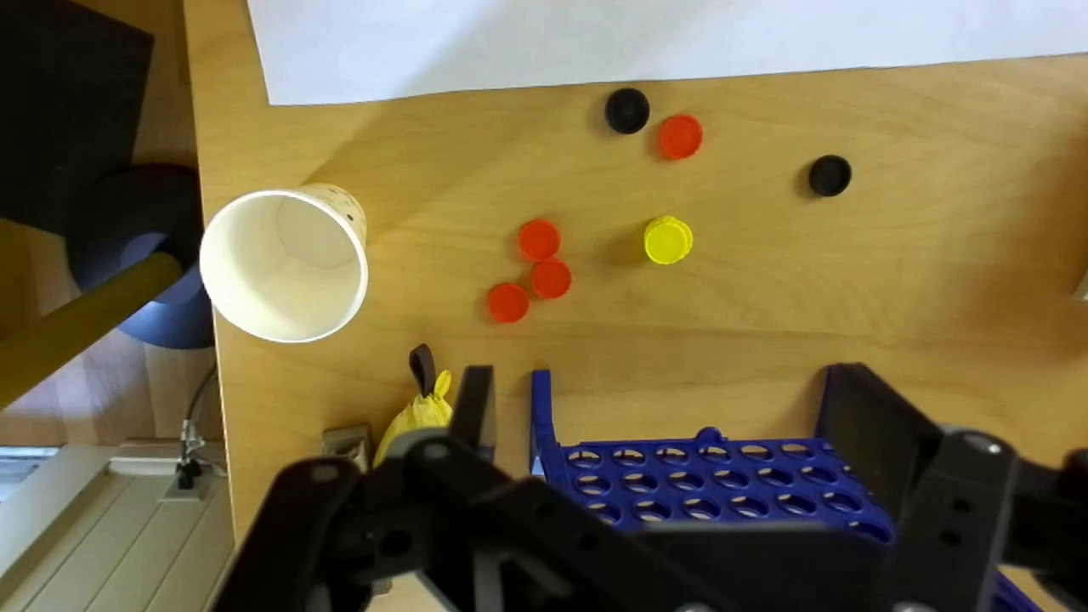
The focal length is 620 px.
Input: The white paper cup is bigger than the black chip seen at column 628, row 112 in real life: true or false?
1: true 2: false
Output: 1
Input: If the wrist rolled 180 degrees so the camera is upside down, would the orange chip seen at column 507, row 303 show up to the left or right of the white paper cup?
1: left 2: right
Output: 1
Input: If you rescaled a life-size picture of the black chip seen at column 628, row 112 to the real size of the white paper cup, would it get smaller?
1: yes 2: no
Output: 2
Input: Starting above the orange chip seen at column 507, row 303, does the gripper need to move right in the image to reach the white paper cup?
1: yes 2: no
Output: 2
